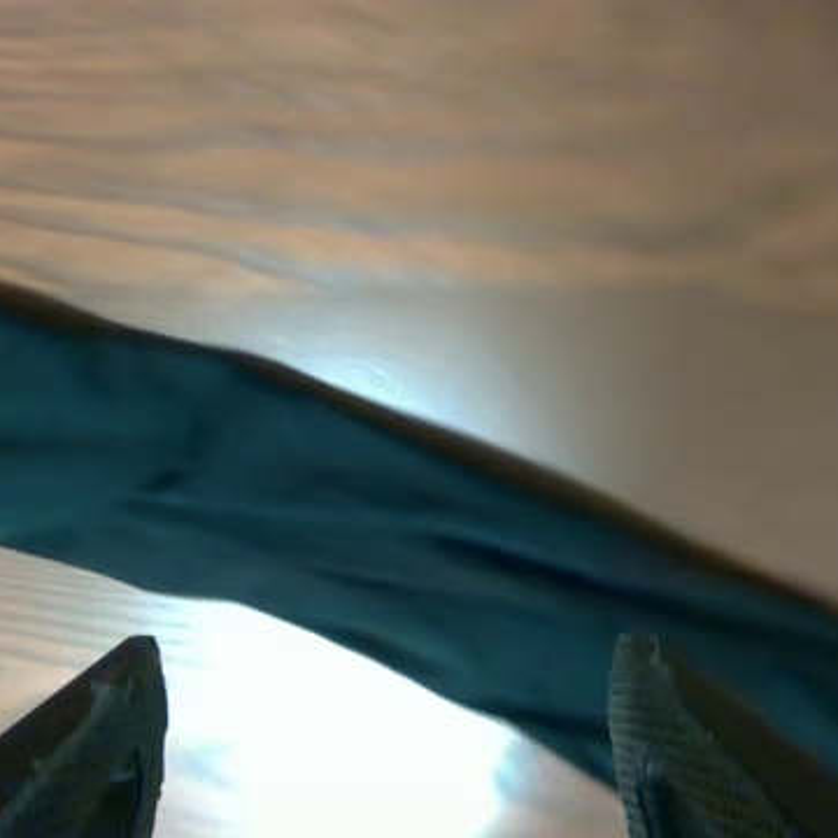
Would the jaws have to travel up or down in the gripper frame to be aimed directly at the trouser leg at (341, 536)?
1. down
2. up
1. down
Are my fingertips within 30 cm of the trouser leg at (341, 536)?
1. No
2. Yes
2. Yes
